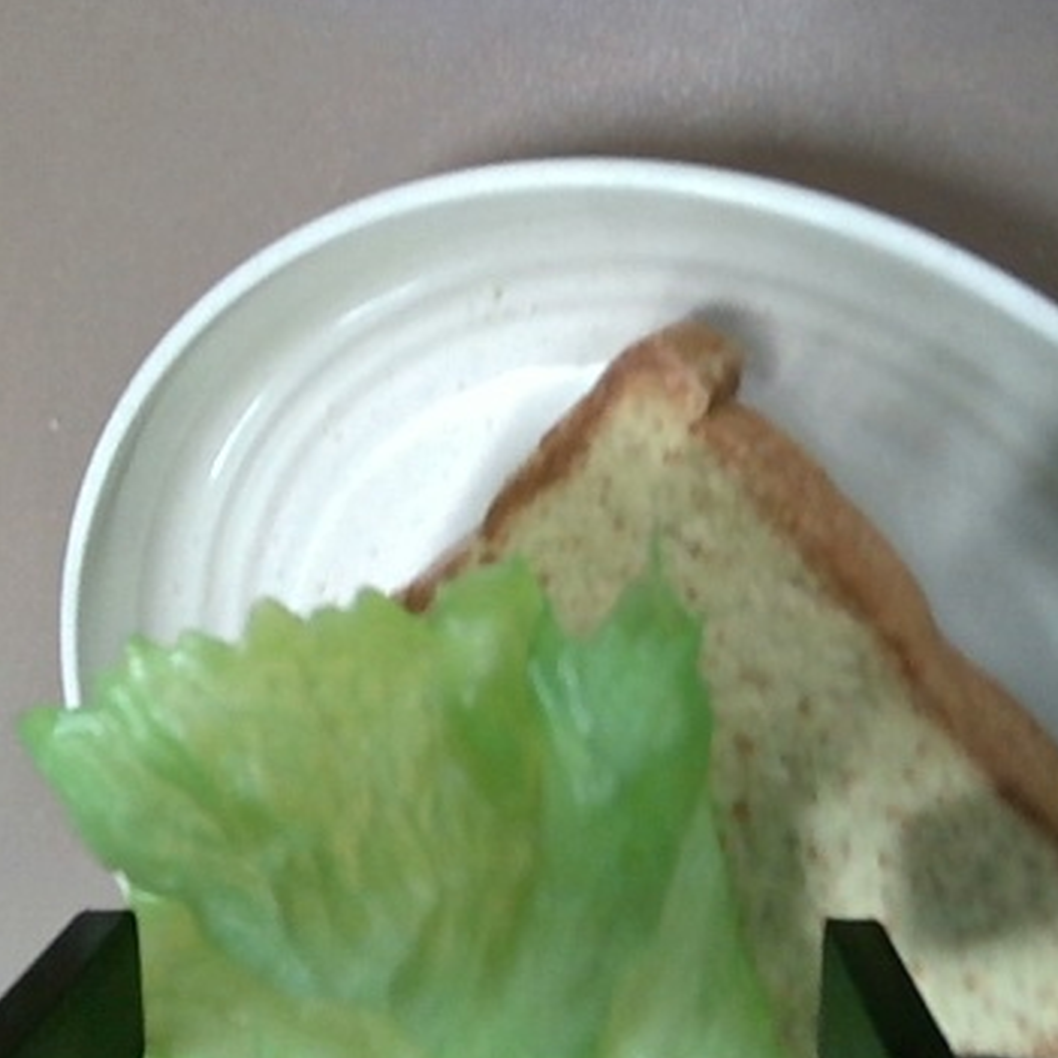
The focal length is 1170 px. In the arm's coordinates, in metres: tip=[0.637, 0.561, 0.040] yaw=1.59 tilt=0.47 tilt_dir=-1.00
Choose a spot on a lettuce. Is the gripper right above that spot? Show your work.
Lettuce: at (453, 996)
Spot straight below the gripper: (494, 944)
Gap right in the image: about 0.005 m (measured parallel to the ground, though from here the point appears left of the landing spot)
Gap up in the image: about 0.012 m (measured parallel to the ground, though from here the point appears below the landing spot)
Image right, in the arm's axes = (cos(yaw), sin(yaw)) = (cos(1.59), sin(1.59)) = (-0.019, 1.000)
Image up, in the arm's axes = (-sin(yaw), cos(yaw)) = (-1.000, -0.019)
Move = gap right * image right + gap up * image up = 0.005 * (-0.019, 1.000) + 0.012 * (-1.000, -0.019) = (-0.012, 0.005) m
Target = tip + move = (0.637, 0.561) + (-0.012, 0.005) = (0.625, 0.566) m
Length of the move = sqrt((-0.012)^2 + 0.005^2) = 0.013 m
Lined up (within 0.02 m)? 0.013 < 0.02, so yes
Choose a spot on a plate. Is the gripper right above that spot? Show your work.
Plate: at (327, 423)
Spot straight below the gripper: (494, 944)
Gap right in the image: about -0.040 m
Gap up in the image: about 0.065 m
Image right, in the arm's axes = (cos(yaw), sin(yaw)) = (cos(1.59), sin(1.59)) = (-0.019, 1.000)
Image up, in the arm's axes = (-sin(yaw), cos(yaw)) = (-1.000, -0.019)
Move = gap right * image right + gap up * image up = -0.040 * (-0.019, 1.000) + 0.065 * (-1.000, -0.019) = (-0.064, -0.041) m
Target = tip + move = (0.637, 0.561) + (-0.064, -0.041) = (0.573, 0.520) m
Length of the move = sqrt((-0.064)^2 + (-0.041)^2) = 0.076 m
Lined up (within 0.02 m)? 0.076 >= 0.02, so no
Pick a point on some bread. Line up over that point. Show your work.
Bread: at (887, 788)
Spot straight below the gripper: (494, 944)
Gap right in the image: about 0.048 m
Gap up in the image: about 0.024 m
Image right, in the arm's axes = (cos(yaw), sin(yaw)) = (cos(1.59), sin(1.59)) = (-0.019, 1.000)
Image up, in the arm's axes = (-sin(yaw), cos(yaw)) = (-1.000, -0.019)
Move = gap right * image right + gap up * image up = 0.048 * (-0.019, 1.000) + 0.024 * (-1.000, -0.019) = (-0.025, 0.048) m
Target = tip + move = (0.637, 0.561) + (-0.025, 0.048) = (0.612, 0.609) m
Length of the move = sqrt((-0.025)^2 + 0.048^2) = 0.054 m
Already lined up (within 0.02 m)? 0.054 >= 0.02, so no
